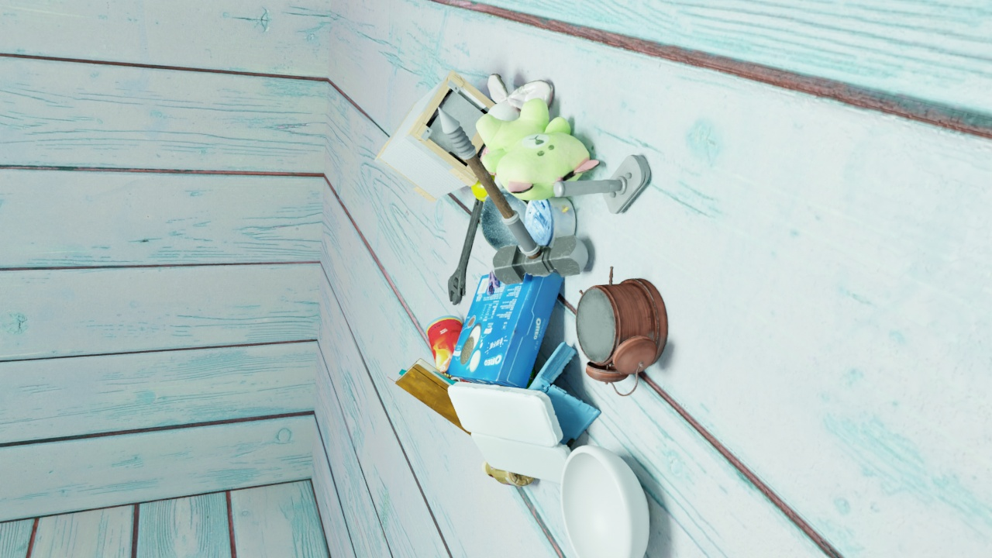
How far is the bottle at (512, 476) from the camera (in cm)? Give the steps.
Endpoints: (483, 465), (533, 482)
Real size ≈ 9.4 cm
Apparent size = √((533 − 483)² + (482 − 465)²) = 53 px
Focal length ≈ 710 px
Distance from the camera = focal length × real size / apparent size = 710 × 9.4 / 53 = 125.9 cm
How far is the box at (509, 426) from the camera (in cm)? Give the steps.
Endpoints: (449, 386), (559, 482)
Real size ≈ 22.8 cm
Apparent size = √((559 − 449)² + (482 − 386)²) = 146 px
Distance from the camera = focal length × real size / apparent size = 710 × 22.8 / 146 = 110.9 cm
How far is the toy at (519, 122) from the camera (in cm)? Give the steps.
Endpoints: (494, 74), (494, 175)
Real size ≈ 17.0 cm
Apparent size = 175 − 74 = 101 px
Distance from the camera = focal length × real size / apparent size = 710 × 17.0 / 101 = 119.5 cm
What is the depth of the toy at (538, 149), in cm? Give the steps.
Endpoints: (489, 112), (554, 195)
Real size ≈ 15.9 cm
Apparent size = √((554 − 489)² + (195 − 112)²) = 105 px
Distance from the camera = focal length × real size / apparent size = 710 × 15.9 / 105 = 107.5 cm
